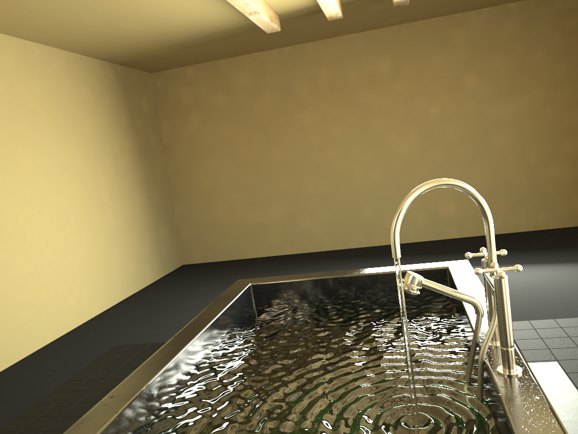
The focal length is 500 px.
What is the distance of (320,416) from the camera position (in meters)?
1.28

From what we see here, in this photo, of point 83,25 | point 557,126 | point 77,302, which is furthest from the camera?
point 557,126

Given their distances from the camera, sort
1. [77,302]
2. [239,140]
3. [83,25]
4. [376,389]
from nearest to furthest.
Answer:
[376,389] → [83,25] → [77,302] → [239,140]

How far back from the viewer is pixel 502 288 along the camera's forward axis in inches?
44.0

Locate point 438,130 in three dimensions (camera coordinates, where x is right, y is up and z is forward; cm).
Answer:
(181, 95, 608)

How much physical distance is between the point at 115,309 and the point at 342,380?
4.17 metres

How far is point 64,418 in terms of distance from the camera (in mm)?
2888

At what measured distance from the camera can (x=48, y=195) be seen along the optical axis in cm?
454

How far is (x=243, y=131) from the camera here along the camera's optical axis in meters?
6.60

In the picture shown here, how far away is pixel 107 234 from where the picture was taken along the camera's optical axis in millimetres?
5367

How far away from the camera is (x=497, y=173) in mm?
6005

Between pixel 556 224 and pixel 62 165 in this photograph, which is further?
pixel 556 224

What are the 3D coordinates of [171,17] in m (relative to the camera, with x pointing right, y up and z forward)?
(-1.04, 1.70, 4.46)

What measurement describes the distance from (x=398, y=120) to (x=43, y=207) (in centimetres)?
406

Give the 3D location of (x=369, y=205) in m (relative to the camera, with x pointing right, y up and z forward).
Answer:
(1.03, 0.05, 6.38)

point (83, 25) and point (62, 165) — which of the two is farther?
point (62, 165)

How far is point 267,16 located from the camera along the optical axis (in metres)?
4.37

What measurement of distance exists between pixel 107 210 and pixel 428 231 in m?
3.82

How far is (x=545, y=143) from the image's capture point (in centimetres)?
585

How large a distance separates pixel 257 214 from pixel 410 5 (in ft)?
10.3

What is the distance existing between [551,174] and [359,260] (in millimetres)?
2485

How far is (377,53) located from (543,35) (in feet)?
6.14

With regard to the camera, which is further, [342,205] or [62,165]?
[342,205]
